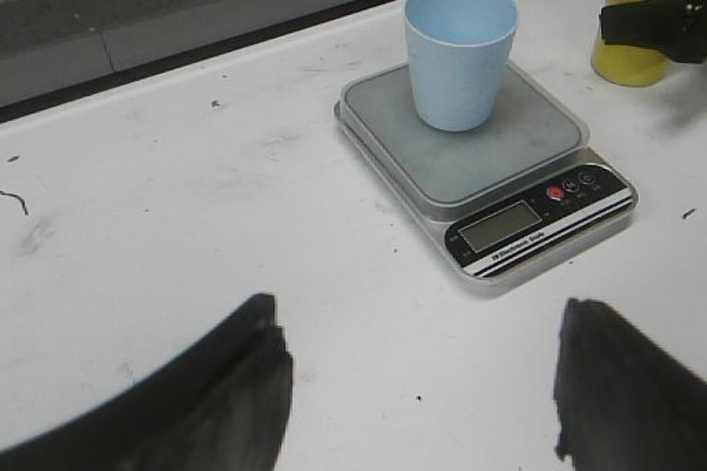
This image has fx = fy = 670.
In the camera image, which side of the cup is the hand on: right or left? left
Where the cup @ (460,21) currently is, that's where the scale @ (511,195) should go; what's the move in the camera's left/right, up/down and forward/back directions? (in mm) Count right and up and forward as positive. (-34, 119, 6)
